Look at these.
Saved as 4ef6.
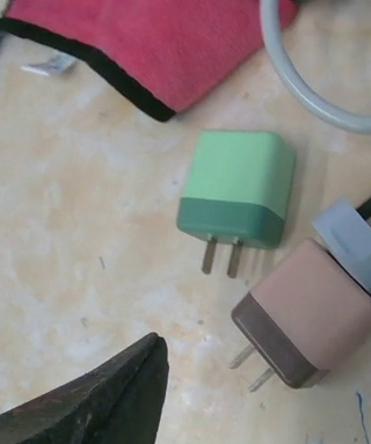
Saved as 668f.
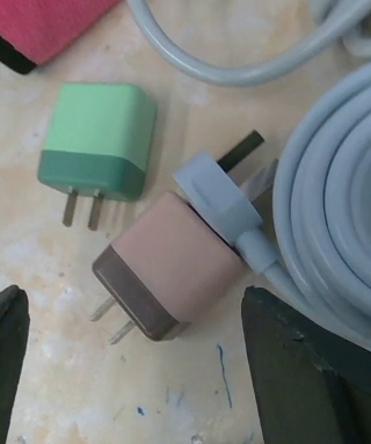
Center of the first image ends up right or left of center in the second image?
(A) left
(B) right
(A) left
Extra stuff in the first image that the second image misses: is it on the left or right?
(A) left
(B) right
(A) left
